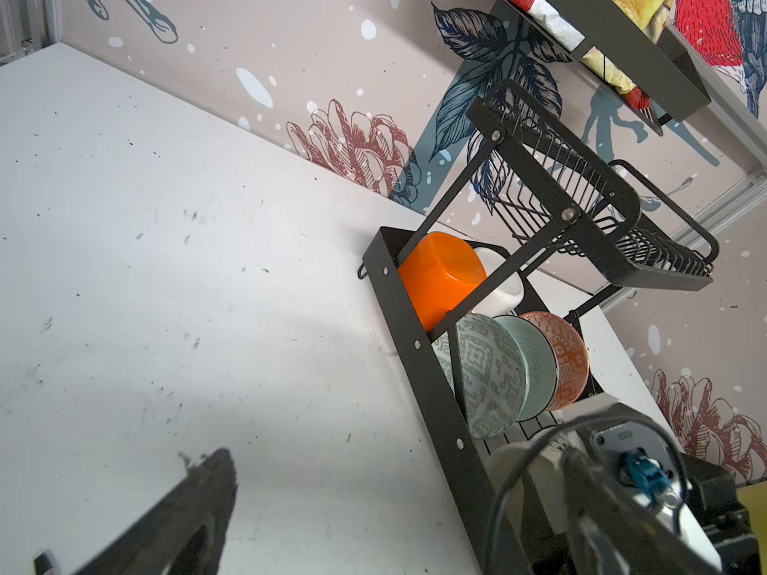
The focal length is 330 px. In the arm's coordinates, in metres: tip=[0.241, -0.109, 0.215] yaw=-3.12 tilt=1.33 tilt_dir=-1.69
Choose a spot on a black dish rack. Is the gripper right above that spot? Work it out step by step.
Black dish rack: pixel (565, 203)
Going straight down, the gripper lands: below the image
Gap right in the image ≈ 0.120 m
Gap up in the image ≈ 0.169 m
Image right, in the arm's axes = (cos(yaw), sin(yaw)) = (cos(-3.12), sin(-3.12)) = (-1.000, -0.022)
Image up, in the arm's axes = (-sin(yaw), cos(yaw)) = (0.022, -1.000)
Move = gap right × image right + gap up × image up = 0.120 × (-1.000, -0.022) + 0.169 × (0.022, -1.000) = (-0.116, -0.172) m
Goal = tip + move = (0.241, -0.109) + (-0.116, -0.172) = (0.125, -0.281) m
Distance to move = √((-0.116)² + (-0.172)²) = 0.207 m
Lined up (within 0.02 m)? 0.207 ≥ 0.02, so no
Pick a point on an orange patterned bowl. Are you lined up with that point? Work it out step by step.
Orange patterned bowl: pixel (568, 345)
Going straight down, the gripper lands: below the image
Gap right in the image ≈ 0.293 m
Gap up in the image ≈ 0.199 m
Image right, in the arm's axes = (cos(yaw), sin(yaw)) = (cos(-3.12), sin(-3.12)) = (-1.000, -0.022)
Image up, in the arm's axes = (-sin(yaw), cos(yaw)) = (0.022, -1.000)
Move = gap right × image right + gap up × image up = 0.293 × (-1.000, -0.022) + 0.199 × (0.022, -1.000) = (-0.289, -0.205) m
Goal = tip + move = (0.241, -0.109) + (-0.289, -0.205) = (-0.048, -0.314) m
Distance to move = √((-0.289)² + (-0.205)²) = 0.354 m
Lined up (within 0.02 m)? 0.354 ≥ 0.02, so no
